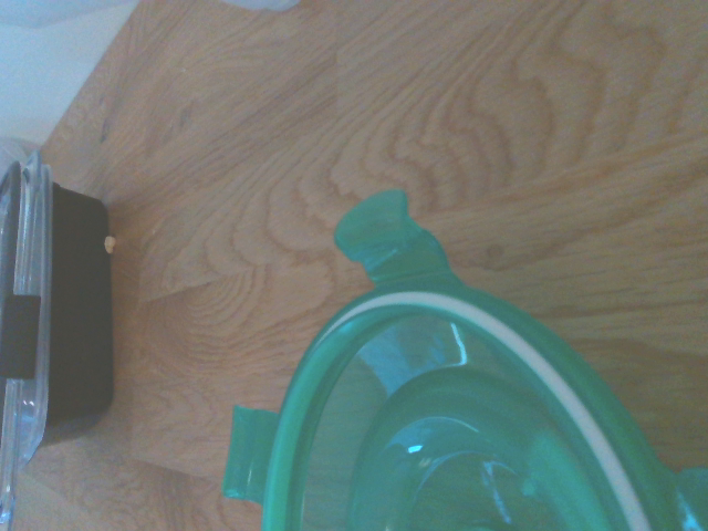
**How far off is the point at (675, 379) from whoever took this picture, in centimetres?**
about 12.9 cm

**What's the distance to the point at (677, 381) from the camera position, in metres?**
about 0.129 m

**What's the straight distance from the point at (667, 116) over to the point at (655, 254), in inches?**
about 1.1 in

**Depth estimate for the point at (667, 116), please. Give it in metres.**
about 0.136 m

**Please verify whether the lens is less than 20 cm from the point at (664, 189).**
yes

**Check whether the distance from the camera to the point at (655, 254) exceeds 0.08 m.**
yes

